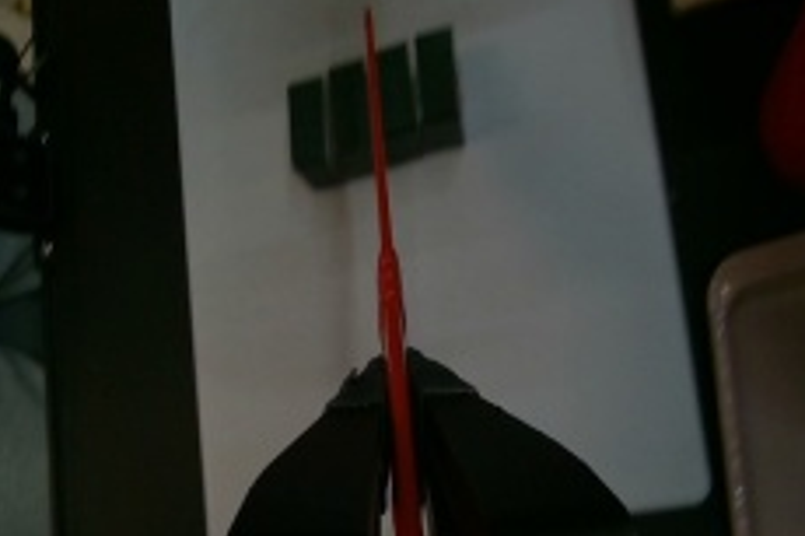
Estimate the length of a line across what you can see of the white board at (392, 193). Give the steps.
Real size ≈ 26.9 cm
Edges: (188, 214), (655, 167)
Apparent size = sqrt((655 - 188)^2 + (214 - 167)^2) = 469 px
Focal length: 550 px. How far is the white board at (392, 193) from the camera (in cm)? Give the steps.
Depth = focal length * real size / apparent size = 550 * 26.9 / 469 = 31.5 cm
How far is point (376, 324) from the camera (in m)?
0.309
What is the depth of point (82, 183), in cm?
36.9
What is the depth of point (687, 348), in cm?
27.0
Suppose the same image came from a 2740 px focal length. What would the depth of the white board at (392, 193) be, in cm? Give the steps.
Depth = focal length * real size / apparent size = 2740 * 26.9 / 469 = 157.2 cm
